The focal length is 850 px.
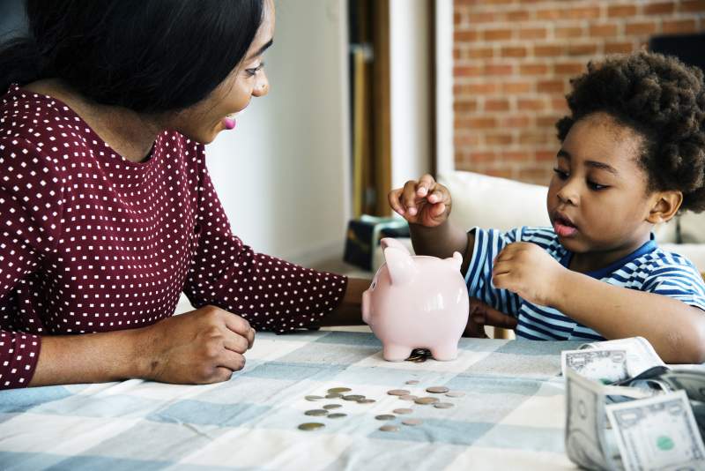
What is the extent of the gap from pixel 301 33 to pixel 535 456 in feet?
14.5

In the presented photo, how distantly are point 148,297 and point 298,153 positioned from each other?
3.85 metres

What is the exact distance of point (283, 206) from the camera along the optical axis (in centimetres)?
477

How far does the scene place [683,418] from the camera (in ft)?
2.29

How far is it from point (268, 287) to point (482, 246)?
1.34 feet

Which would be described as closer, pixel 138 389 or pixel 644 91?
pixel 138 389

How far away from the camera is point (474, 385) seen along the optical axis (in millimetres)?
929

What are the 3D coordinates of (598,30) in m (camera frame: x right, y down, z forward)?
(1.47, -1.22, 5.08)

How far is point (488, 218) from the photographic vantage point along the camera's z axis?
228 centimetres

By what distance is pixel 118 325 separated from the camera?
43.4 inches

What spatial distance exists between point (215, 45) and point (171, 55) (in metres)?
0.06

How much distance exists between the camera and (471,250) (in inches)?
59.2

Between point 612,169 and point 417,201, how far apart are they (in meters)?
0.30

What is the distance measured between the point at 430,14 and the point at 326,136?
1.07 meters

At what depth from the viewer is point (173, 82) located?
1.07 meters

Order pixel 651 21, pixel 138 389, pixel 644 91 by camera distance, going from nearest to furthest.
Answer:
1. pixel 138 389
2. pixel 644 91
3. pixel 651 21

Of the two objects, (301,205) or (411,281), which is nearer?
(411,281)

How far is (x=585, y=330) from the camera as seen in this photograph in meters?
1.26

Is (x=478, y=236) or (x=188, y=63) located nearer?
(x=188, y=63)

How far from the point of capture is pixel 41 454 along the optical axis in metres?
0.75

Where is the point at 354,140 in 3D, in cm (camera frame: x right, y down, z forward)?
(1, -64, 579)

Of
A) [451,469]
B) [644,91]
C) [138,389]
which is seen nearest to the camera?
[451,469]

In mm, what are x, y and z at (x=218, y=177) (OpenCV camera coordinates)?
(-632, -271, 4012)
